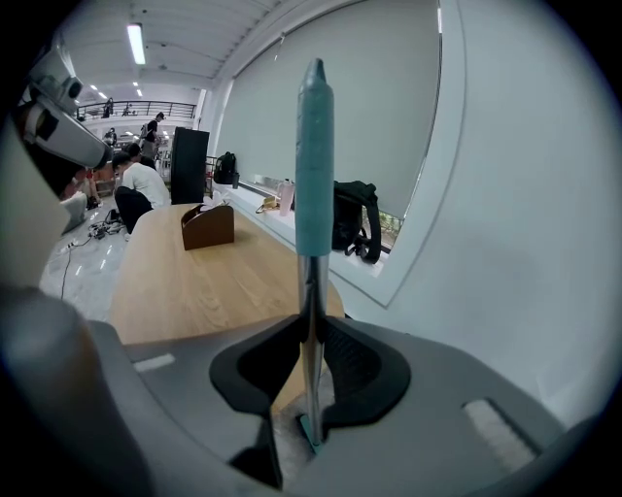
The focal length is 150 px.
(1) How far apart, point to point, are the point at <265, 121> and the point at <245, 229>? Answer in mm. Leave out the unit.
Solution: 1408
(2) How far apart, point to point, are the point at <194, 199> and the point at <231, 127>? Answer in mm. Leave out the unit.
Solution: 1397
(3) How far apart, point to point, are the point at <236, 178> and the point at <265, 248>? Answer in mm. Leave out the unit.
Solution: 1691
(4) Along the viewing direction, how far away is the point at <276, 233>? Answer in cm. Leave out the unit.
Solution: 101.6
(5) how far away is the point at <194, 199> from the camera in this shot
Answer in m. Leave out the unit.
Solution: 1.435
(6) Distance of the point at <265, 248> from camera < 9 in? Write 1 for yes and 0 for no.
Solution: 0
